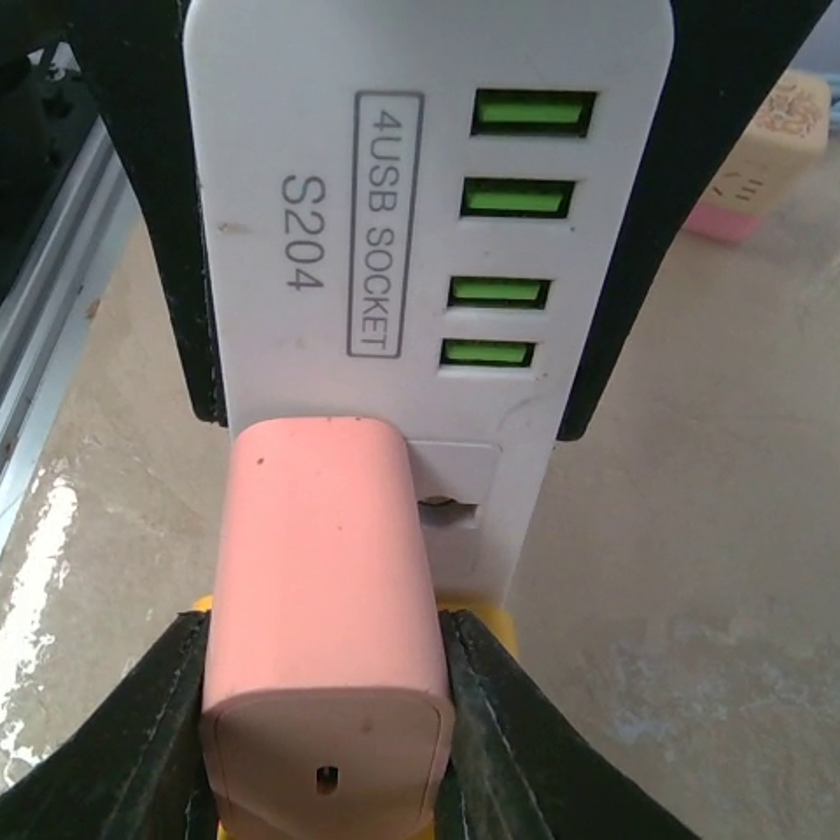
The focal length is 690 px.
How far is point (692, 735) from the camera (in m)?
0.277
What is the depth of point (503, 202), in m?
0.081
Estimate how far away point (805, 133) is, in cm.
35.9
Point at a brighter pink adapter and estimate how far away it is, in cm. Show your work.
Position in the image: (329, 716)
Edges: (210, 629), (438, 629)
Size in pixels = 438 - 210 = 228 px
Actual size ≈ 2.5 cm
Depth = focal length * actual size / size in pixels = 690 * 2.5 / 228 = 7.6 cm
